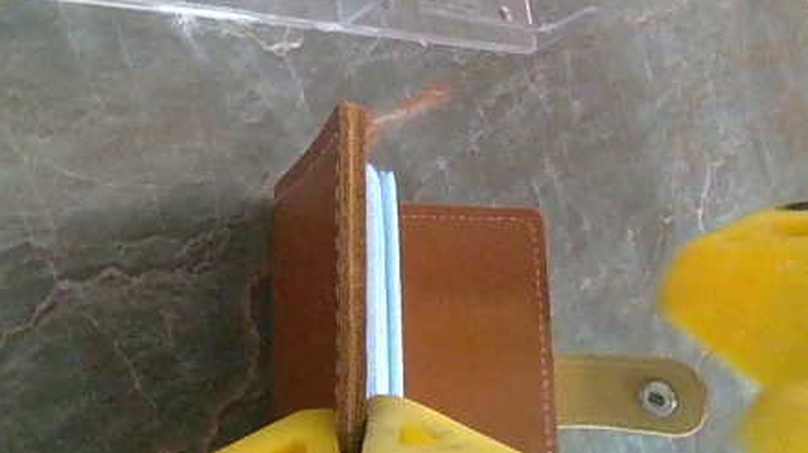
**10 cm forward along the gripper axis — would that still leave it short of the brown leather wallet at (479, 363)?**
No.

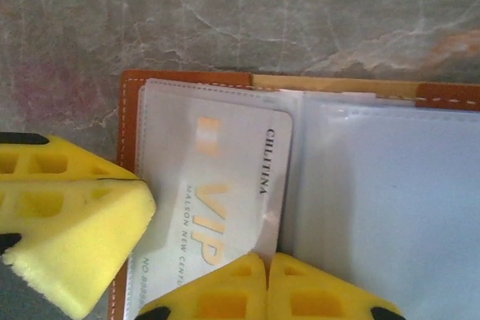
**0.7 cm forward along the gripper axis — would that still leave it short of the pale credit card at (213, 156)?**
Yes.

